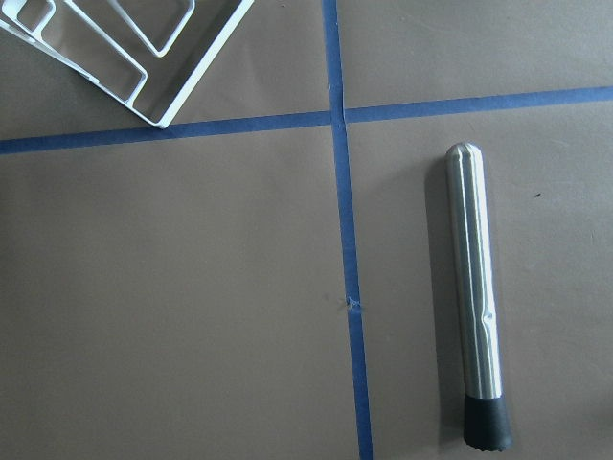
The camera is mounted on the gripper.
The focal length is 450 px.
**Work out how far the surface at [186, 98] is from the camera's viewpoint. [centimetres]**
31.2 cm

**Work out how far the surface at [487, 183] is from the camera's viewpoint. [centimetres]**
31.5 cm

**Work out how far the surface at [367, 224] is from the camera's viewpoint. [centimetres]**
31.7 cm

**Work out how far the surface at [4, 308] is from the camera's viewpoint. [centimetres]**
32.0 cm

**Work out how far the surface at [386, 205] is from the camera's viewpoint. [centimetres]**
31.6 cm

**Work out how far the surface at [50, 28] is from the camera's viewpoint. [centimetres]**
30.8 cm

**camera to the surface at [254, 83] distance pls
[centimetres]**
31.1 cm

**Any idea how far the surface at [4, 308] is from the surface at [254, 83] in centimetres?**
24.1 cm

